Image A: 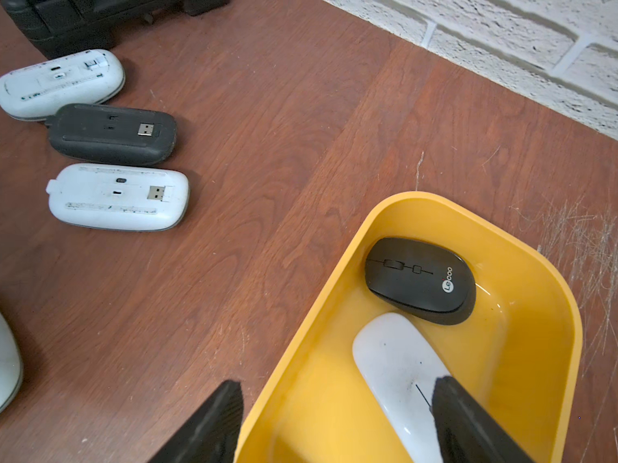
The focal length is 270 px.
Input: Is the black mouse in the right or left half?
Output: right
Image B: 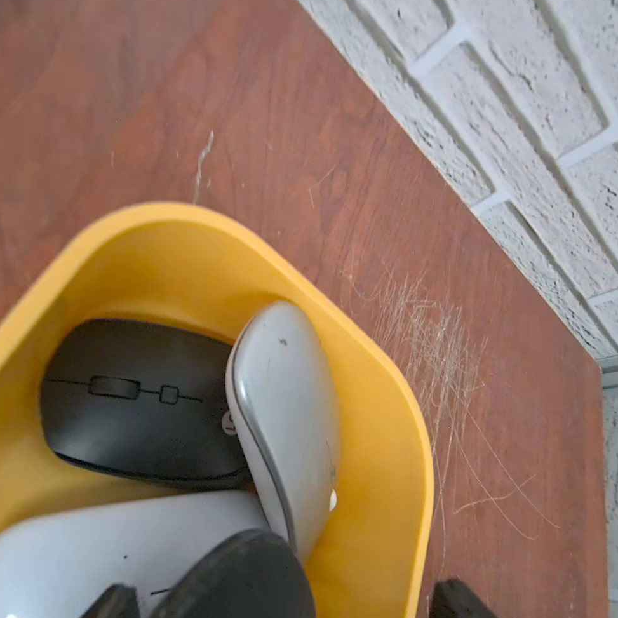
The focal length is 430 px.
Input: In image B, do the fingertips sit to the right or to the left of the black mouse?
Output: right
